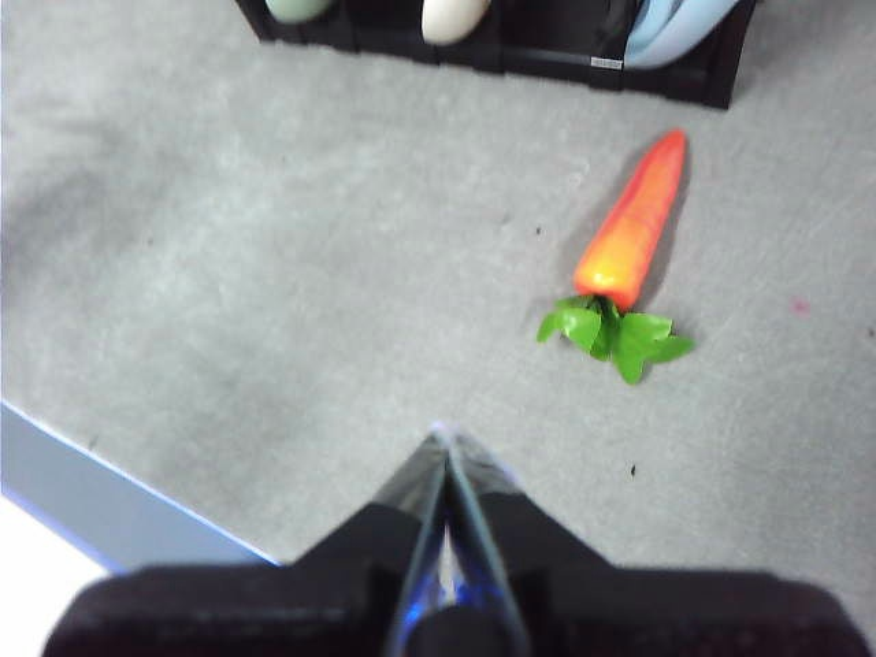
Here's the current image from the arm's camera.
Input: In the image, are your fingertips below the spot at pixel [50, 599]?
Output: no
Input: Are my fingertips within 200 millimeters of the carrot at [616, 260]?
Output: no
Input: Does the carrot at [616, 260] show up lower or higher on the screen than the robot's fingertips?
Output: higher
